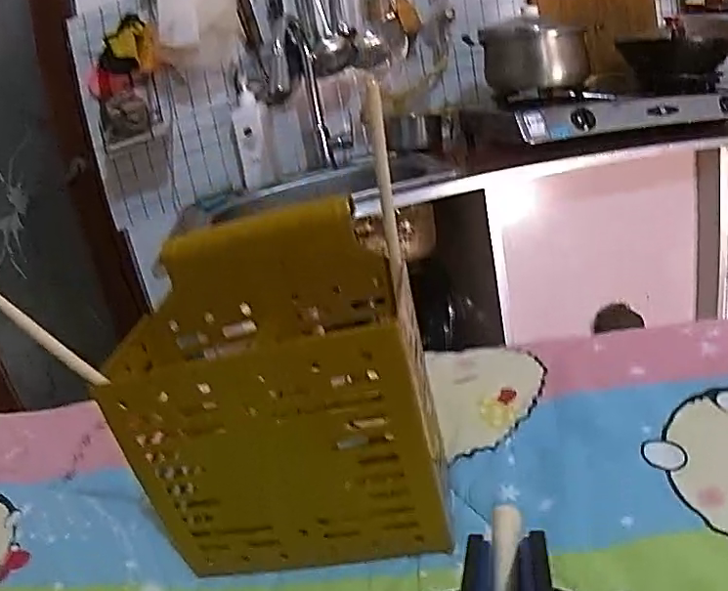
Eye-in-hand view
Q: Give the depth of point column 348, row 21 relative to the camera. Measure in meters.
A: 1.426
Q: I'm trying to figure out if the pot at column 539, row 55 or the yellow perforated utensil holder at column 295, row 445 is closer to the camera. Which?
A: yellow perforated utensil holder
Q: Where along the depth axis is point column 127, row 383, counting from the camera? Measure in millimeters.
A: 260
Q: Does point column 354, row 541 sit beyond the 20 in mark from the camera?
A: Nope.
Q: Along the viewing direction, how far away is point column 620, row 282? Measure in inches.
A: 51.2
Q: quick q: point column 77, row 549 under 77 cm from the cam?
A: Yep.
